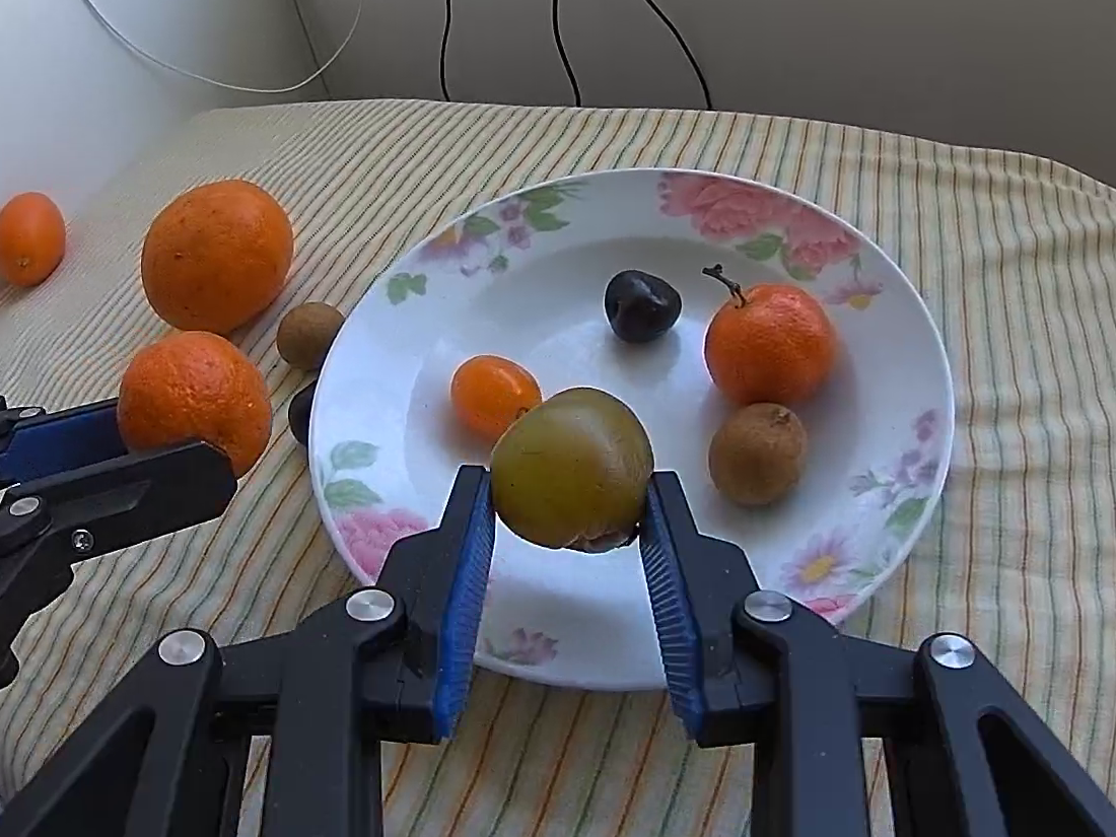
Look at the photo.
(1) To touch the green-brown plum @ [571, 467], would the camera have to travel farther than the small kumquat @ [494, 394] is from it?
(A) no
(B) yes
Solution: (A) no
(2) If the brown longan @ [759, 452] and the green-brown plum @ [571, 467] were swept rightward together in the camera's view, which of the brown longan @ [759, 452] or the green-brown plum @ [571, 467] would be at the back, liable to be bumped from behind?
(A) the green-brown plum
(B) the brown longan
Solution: (A) the green-brown plum
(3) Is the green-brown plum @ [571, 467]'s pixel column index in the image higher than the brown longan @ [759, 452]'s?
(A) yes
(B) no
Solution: (B) no
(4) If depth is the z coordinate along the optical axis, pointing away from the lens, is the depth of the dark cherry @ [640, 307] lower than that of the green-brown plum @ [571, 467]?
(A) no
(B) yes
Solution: (A) no
